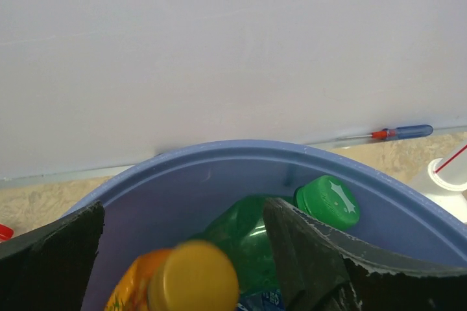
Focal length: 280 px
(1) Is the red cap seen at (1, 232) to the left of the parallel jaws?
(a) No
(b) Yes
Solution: b
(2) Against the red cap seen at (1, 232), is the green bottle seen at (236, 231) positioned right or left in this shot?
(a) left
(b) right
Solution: b
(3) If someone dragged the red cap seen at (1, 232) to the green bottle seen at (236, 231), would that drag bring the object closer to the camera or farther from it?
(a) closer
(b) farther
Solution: a
